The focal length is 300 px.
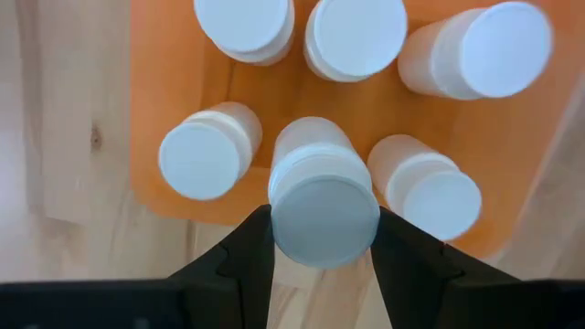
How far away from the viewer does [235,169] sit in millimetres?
128

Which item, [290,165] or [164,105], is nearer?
[290,165]

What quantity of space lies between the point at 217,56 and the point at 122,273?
0.615 ft

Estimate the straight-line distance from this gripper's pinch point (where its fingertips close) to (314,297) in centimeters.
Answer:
17.3

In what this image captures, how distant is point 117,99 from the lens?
19.9 cm

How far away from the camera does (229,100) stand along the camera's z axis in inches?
7.57

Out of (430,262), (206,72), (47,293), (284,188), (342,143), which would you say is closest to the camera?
(47,293)

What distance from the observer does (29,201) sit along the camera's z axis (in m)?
0.22

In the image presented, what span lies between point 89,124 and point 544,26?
260mm

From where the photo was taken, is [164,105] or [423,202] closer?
[423,202]

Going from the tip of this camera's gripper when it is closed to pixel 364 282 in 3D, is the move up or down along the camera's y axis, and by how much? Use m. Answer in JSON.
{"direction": "down", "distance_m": 0.079}

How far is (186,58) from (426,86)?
143 mm

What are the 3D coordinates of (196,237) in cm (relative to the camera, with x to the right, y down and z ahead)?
(-7.9, 5.5, 23.4)

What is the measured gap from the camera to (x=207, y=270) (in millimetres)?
61

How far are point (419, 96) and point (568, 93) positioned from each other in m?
0.11

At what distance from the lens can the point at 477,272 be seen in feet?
0.20

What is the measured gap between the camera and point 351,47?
0.11 m

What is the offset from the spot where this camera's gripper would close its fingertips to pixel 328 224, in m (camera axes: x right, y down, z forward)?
(0.001, 0.000, -0.012)

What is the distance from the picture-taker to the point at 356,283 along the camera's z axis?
0.827ft

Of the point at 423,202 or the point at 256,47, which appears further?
the point at 423,202

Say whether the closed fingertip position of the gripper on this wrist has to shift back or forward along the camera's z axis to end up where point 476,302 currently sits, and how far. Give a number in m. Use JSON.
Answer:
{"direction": "back", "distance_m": 0.059}

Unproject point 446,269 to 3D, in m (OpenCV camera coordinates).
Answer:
(0.032, 0.021, 0.062)

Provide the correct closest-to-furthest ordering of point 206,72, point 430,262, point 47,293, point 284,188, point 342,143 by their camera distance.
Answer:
point 47,293 < point 430,262 < point 284,188 < point 342,143 < point 206,72

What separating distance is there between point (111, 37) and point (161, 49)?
3.6cm

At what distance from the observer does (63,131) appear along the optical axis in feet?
0.68

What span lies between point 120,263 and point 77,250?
34 mm

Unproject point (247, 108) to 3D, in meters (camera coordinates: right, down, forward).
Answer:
(-0.030, -0.037, 0.183)
